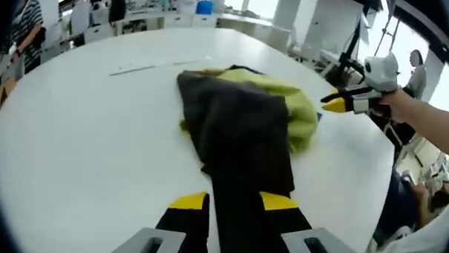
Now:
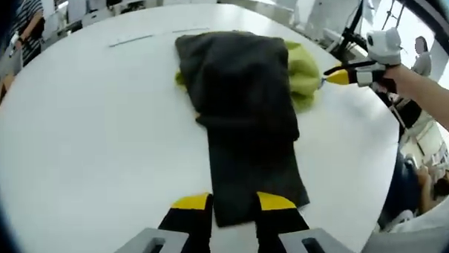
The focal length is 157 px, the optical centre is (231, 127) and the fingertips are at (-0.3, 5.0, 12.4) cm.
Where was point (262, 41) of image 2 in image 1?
[263, 101]
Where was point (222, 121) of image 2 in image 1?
[226, 174]
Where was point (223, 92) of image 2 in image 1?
[227, 149]
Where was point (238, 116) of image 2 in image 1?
[240, 170]
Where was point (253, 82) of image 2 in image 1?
[255, 140]
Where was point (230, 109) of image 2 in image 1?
[233, 164]
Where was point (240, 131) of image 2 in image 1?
[242, 183]
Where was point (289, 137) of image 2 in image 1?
[286, 190]
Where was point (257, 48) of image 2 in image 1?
[258, 109]
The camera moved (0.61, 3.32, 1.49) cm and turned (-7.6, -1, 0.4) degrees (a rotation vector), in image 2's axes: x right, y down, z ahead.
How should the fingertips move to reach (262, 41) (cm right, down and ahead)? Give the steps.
Match in image 1: (263, 101)
Lens distortion: too large to triangulate
Depth by eye ≈ 13.6 cm
Right of the camera ≈ 3.0 cm
Down from the camera ≈ -8.4 cm
From the fingertips = (right, down, depth) - fingertips = (3.0, -8.4, 13.6) - (-0.3, 5.0, 12.4) = (3.3, -13.4, 1.2) cm
Between the fingers? no
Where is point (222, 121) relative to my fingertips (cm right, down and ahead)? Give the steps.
Match in image 1: (226, 174)
Lens distortion: small
Corrected for the turn = (226, 174) rotated by (7.6, 1, -0.4) degrees = (229, 152)
Parallax in y = 152 - 121 = 31 px
Pixels from centre = 152 - 127 = 25 px
Depth = (focal length · move down - pixels from centre · move ahead) / parallax = (157 · 3.32 - 25 · 1.49) / 31 = (521.24 - 37.25) / 31 = 483.99 / 31 = 15.6 cm
Right of the camera = (x - centre x) · depth / focal length = (222 - 231) · 15.6 / 157 = -0.9 cm
Down from the camera = (y - centre y) · depth / focal length = (121 - 127) · 15.6 / 157 = -0.6 cm
From the fingertips = (right, down, depth) - fingertips = (-0.9, -0.6, 15.6) - (-0.3, 5.0, 12.4) = (-0.6, -5.6, 3.2) cm
Between the fingers? no
